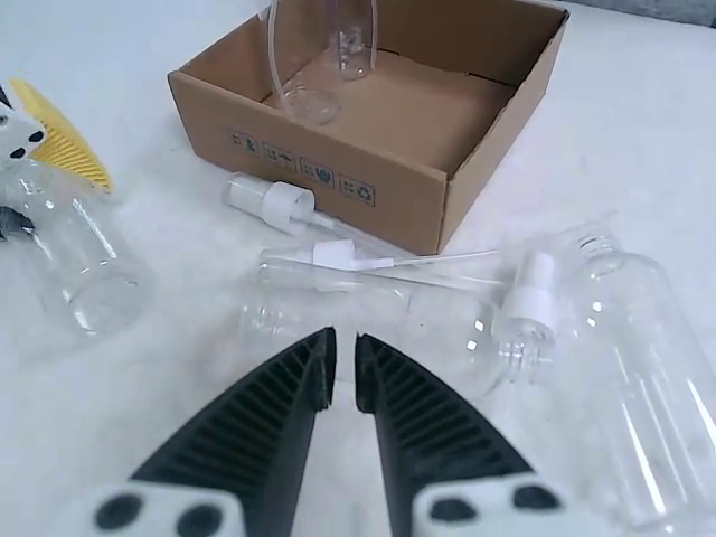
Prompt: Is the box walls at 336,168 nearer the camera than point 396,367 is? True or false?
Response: false

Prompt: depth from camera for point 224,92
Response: 0.238 m

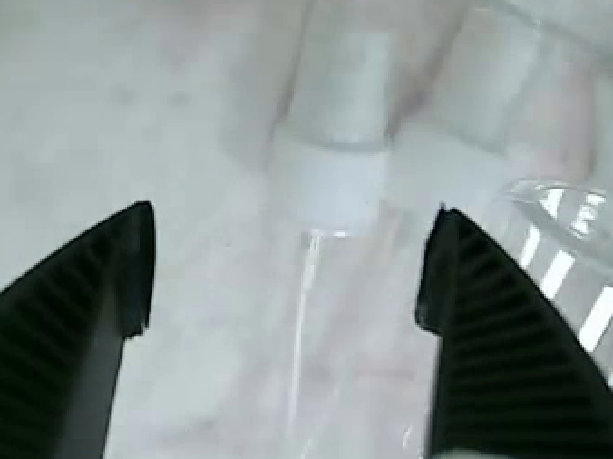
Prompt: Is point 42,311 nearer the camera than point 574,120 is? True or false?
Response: true

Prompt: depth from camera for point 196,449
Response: 0.195 m

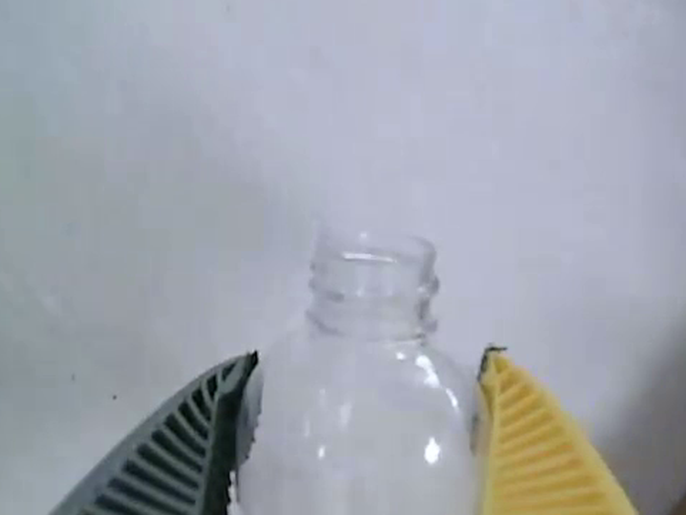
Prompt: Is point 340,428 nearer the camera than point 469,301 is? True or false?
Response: true

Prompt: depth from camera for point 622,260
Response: 0.250 m

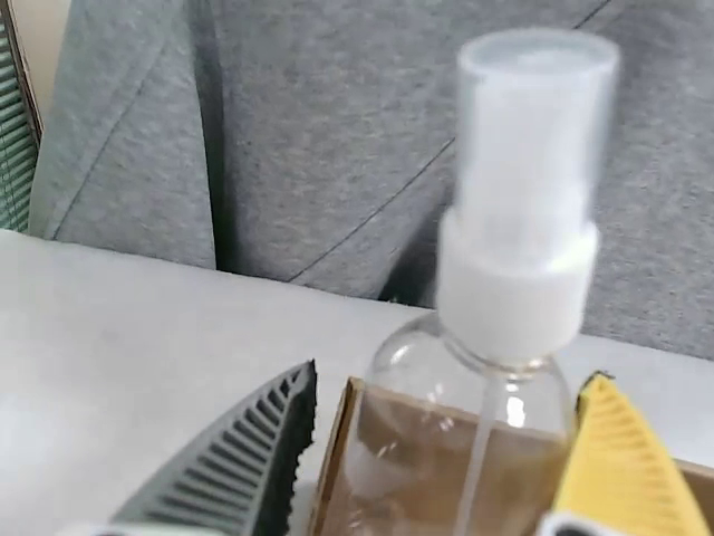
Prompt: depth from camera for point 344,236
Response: 0.253 m

